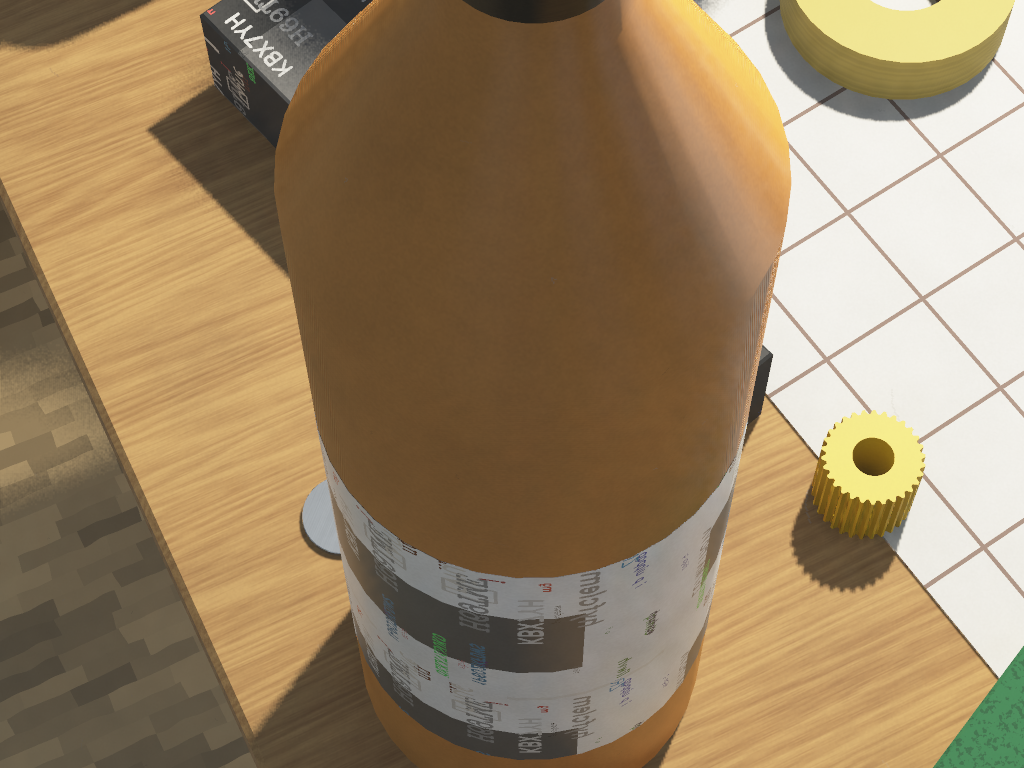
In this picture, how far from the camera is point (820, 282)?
64.7 centimeters

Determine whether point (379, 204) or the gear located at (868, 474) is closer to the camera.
Point (379, 204)

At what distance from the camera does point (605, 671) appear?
49.8 centimeters

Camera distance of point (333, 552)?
61.0 centimeters

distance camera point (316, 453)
62.5 centimeters

